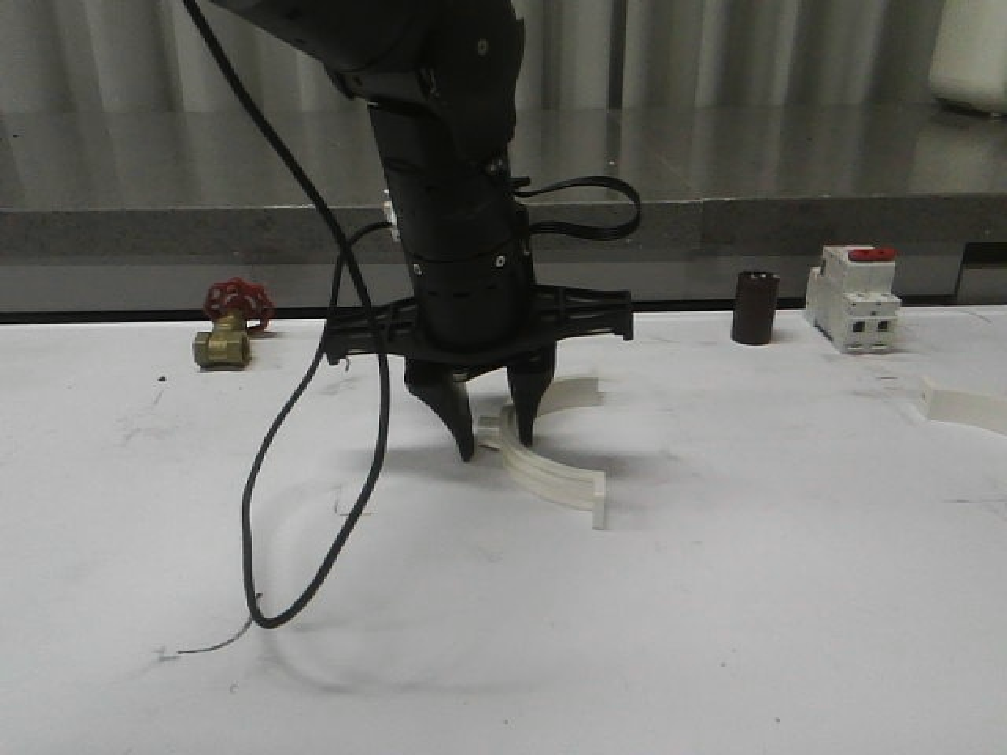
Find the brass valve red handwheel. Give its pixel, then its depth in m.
(241, 307), 0.599 m
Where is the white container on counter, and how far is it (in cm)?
(968, 68), 101.5 cm
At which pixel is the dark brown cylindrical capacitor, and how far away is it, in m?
(757, 291), 0.574 m
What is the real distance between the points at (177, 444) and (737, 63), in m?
1.13
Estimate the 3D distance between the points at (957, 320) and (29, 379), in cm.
72.2
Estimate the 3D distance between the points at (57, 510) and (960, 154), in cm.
112.3
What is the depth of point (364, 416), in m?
0.50
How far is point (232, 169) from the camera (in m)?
1.25
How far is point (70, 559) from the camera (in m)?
0.37
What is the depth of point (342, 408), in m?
0.51
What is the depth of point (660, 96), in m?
1.26
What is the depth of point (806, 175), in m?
1.33
